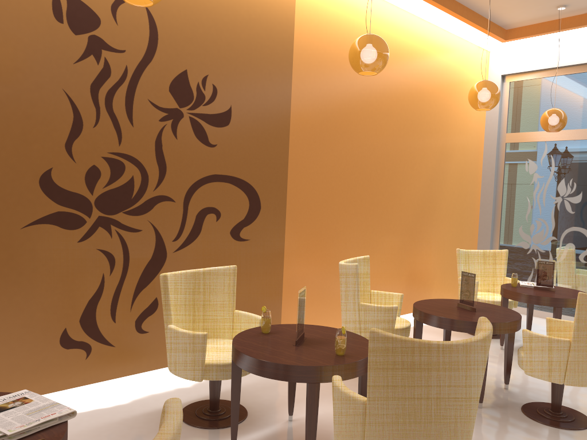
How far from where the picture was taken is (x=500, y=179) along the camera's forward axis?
7.63 metres

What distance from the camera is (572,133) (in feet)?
22.7

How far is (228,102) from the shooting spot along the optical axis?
14.7 feet

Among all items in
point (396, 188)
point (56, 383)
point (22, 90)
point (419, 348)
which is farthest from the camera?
point (396, 188)

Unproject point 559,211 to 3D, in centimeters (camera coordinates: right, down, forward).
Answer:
(368, -12, 704)

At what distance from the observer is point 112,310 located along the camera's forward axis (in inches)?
153

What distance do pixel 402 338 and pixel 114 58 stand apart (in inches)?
116

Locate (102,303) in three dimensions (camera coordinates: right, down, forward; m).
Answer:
(-1.44, 0.63, 3.82)

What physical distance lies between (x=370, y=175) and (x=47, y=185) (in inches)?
139

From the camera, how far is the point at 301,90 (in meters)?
5.07

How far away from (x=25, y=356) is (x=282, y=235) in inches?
96.3

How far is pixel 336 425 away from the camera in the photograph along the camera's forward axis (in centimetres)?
250

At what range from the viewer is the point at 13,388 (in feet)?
11.3

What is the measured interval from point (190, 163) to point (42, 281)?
1450 millimetres

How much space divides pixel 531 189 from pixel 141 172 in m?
5.70

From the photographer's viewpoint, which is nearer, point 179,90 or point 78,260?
point 78,260

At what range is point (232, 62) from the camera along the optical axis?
4.48 meters

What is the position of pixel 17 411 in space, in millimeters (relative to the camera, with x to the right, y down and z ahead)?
(-1057, 732, 1946)

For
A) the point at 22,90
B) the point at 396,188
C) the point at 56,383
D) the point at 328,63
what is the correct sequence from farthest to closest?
the point at 396,188 → the point at 328,63 → the point at 56,383 → the point at 22,90

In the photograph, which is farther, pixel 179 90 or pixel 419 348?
pixel 179 90

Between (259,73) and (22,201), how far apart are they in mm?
2333

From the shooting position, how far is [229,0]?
4413 millimetres

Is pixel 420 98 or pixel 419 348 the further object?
pixel 420 98
